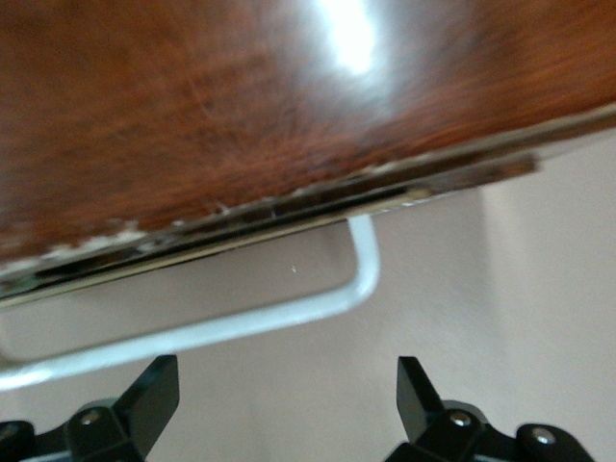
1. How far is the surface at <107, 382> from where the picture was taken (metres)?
0.305
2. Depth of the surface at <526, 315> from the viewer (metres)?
0.271
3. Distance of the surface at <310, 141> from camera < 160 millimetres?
Yes.
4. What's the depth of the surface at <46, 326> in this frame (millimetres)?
312
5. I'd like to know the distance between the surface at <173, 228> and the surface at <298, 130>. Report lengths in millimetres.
34
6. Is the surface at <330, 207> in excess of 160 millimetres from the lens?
No.
